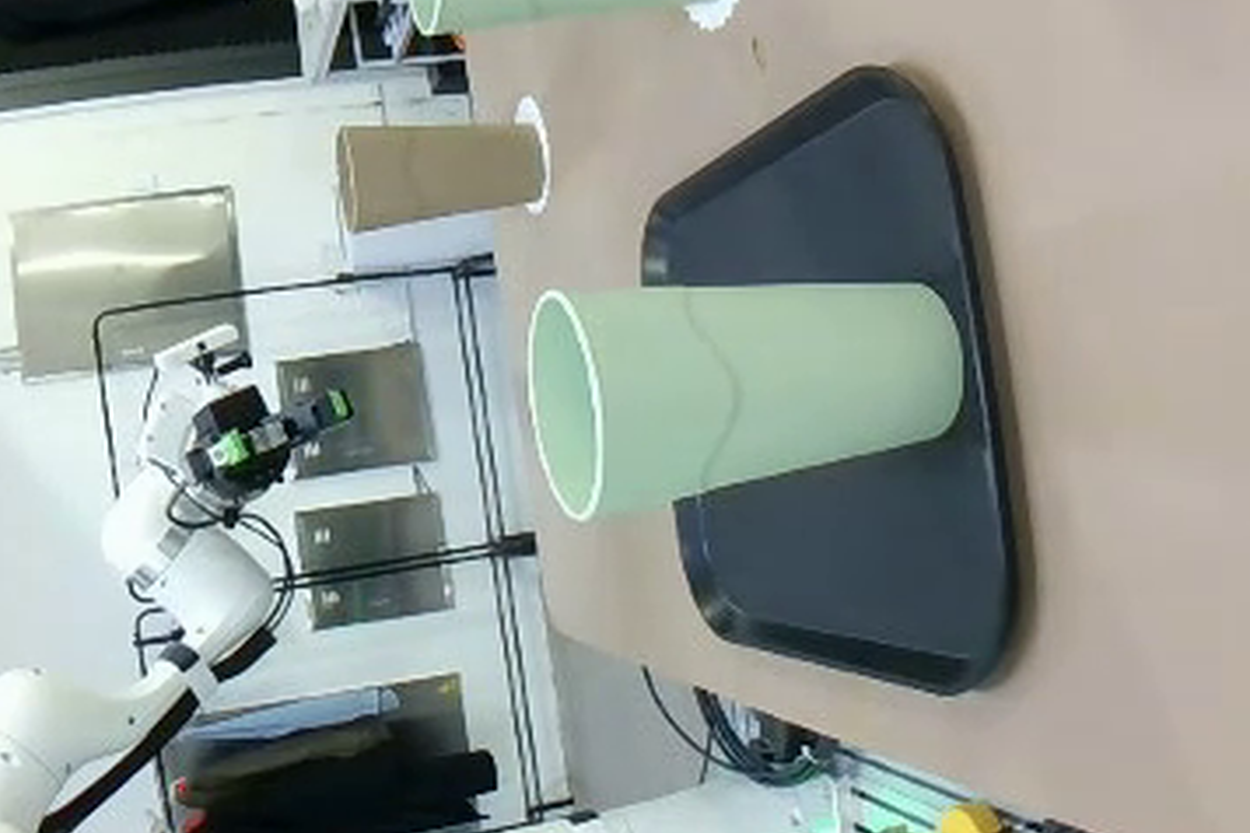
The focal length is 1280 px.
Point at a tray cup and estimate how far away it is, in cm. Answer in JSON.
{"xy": [754, 393], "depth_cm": 45.0}
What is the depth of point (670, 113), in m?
0.72
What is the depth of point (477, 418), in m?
4.24
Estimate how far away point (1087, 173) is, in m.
0.39
